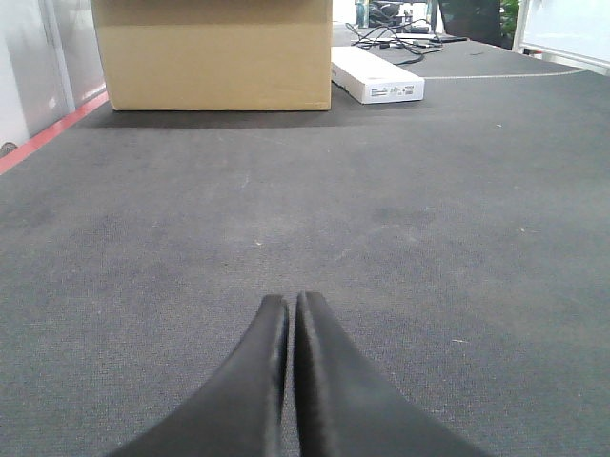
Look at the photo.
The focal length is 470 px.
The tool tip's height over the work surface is 159 millimeters.
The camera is 238 millimeters above the work surface.
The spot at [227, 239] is 0 millimeters above the work surface.
